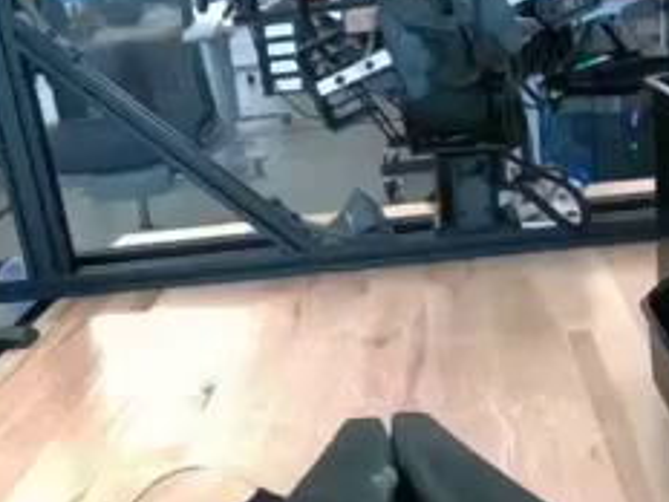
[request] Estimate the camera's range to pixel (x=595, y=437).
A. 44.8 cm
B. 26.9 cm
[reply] A. 44.8 cm
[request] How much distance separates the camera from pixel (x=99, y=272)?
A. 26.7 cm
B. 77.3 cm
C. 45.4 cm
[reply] B. 77.3 cm
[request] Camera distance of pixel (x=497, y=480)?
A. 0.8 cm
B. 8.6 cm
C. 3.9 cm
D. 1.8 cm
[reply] B. 8.6 cm
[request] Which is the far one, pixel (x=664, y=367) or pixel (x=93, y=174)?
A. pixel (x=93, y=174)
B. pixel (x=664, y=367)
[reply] A. pixel (x=93, y=174)
